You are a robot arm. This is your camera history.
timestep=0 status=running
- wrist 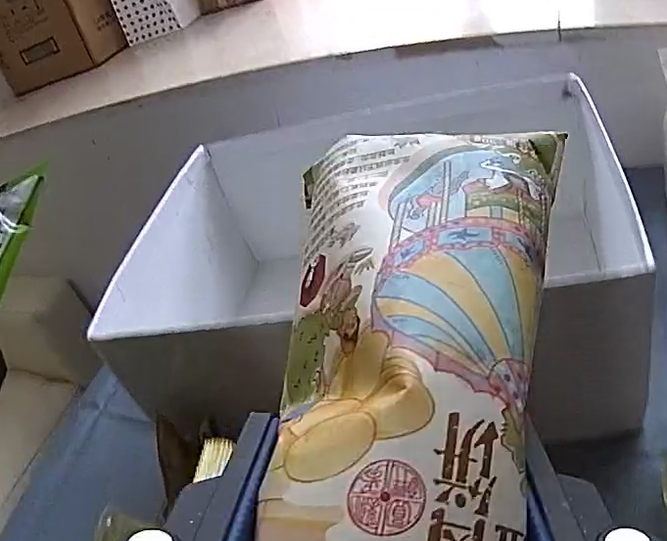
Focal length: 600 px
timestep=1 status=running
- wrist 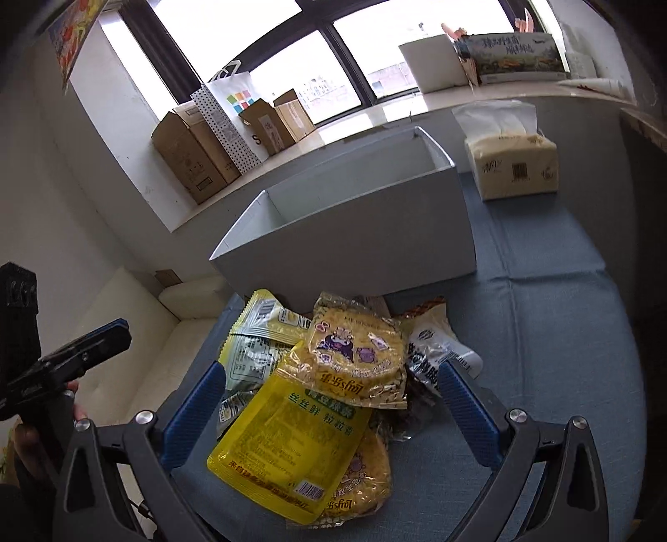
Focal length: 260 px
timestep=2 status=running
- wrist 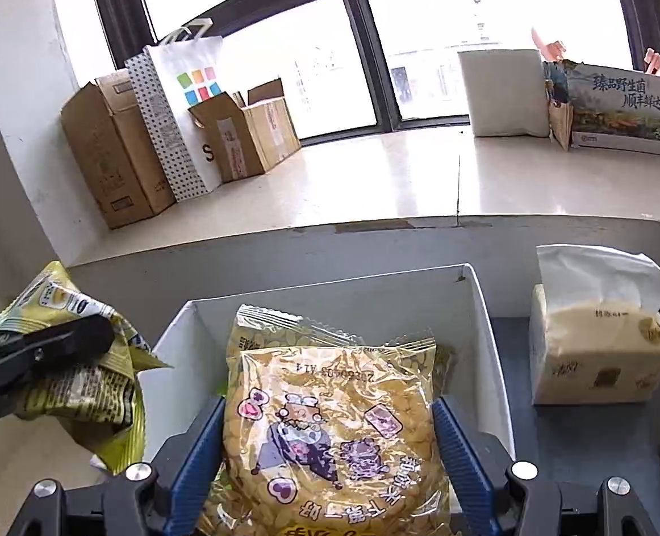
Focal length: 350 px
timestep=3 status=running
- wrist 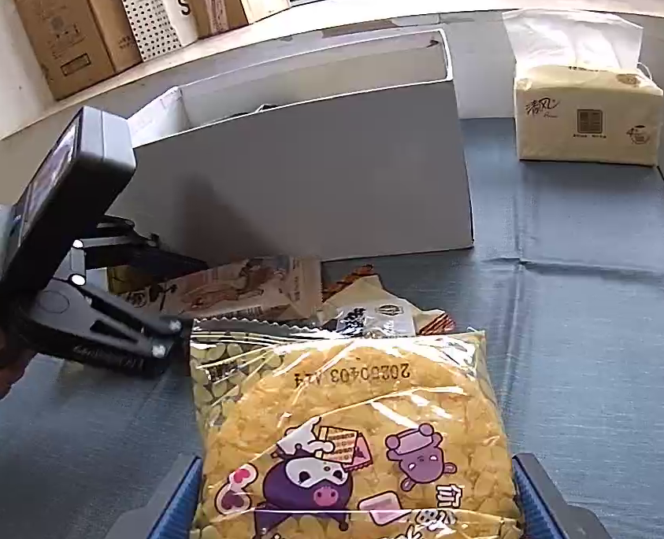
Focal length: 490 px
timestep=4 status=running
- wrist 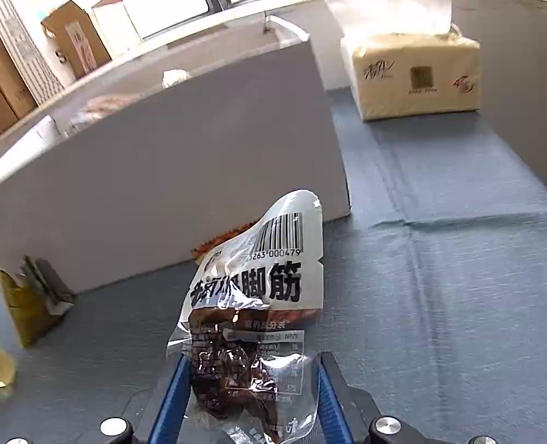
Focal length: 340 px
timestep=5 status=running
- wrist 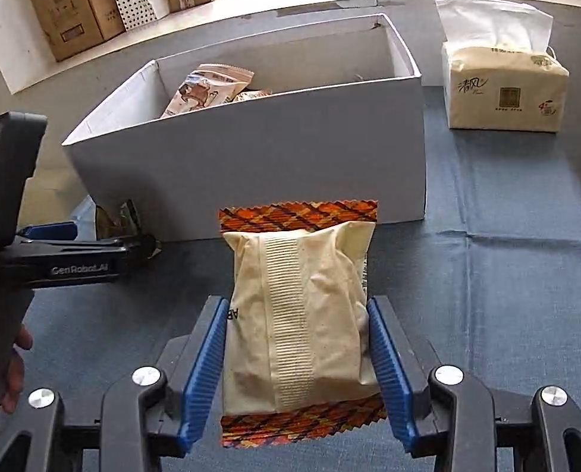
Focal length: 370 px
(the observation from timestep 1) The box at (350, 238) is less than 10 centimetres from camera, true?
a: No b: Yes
a
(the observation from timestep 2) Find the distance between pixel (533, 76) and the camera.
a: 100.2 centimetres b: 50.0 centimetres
b
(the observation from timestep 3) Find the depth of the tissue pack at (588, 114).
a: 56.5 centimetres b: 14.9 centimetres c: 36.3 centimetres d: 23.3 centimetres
c
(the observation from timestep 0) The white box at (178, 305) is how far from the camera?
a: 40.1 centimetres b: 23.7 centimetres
a
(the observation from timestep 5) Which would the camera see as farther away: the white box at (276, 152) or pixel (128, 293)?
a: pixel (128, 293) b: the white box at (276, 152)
a
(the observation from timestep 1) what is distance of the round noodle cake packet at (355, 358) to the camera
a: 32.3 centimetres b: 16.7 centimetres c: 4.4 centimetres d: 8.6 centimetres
b
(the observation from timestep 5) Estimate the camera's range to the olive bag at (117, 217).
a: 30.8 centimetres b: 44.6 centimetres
a
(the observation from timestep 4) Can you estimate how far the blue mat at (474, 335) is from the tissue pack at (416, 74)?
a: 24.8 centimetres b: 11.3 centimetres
a
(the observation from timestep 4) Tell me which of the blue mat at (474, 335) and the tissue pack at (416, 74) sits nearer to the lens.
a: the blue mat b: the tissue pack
a
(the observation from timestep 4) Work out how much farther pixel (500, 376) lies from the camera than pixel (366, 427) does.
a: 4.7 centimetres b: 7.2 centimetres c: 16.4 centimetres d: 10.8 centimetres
a
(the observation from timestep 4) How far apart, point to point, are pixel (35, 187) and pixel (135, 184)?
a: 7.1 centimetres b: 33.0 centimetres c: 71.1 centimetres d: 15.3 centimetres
a
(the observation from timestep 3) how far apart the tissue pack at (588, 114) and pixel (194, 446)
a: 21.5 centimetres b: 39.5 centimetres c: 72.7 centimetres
b
